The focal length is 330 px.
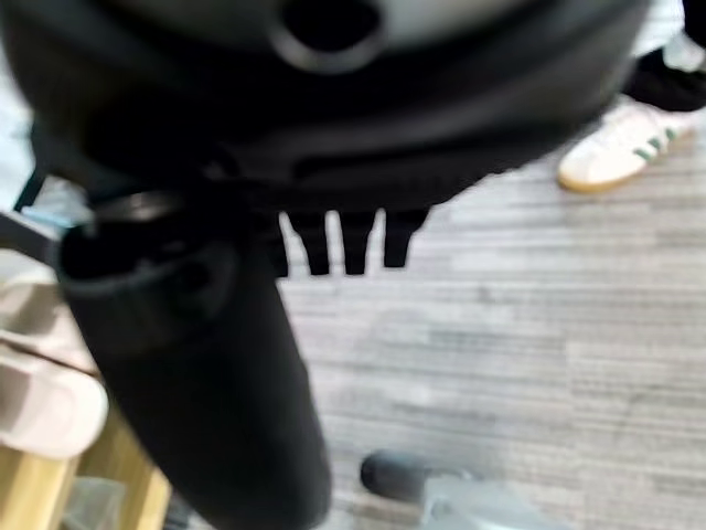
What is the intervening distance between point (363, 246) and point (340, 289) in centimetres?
56.7

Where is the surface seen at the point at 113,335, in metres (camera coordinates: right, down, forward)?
(-0.046, 0.011, 0.064)

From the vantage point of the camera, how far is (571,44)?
0.046m

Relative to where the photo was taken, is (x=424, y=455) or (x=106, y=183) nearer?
(x=106, y=183)

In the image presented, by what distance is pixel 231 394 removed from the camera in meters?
0.077

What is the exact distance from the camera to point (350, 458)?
55.5cm

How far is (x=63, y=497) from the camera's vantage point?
37.4cm

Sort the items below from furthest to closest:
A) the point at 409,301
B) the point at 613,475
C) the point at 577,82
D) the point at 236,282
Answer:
the point at 409,301 → the point at 613,475 → the point at 236,282 → the point at 577,82

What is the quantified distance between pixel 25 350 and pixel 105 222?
51.7 centimetres

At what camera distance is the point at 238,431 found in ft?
0.266

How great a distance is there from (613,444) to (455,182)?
1.892 ft

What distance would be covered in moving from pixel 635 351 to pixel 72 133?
0.653 m

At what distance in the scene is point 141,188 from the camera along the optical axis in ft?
0.200

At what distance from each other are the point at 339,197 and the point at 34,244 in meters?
0.415

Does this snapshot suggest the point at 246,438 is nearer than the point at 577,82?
No

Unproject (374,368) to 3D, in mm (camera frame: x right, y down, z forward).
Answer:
(44, 168, 600)

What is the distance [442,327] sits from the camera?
59.2cm

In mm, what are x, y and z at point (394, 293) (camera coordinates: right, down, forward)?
(86, 34, 646)

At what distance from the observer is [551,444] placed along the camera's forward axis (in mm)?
478

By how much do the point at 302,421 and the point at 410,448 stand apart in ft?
1.676

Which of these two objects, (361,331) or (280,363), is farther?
(361,331)

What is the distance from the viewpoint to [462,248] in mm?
637

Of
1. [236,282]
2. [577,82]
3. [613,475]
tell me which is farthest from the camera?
[613,475]
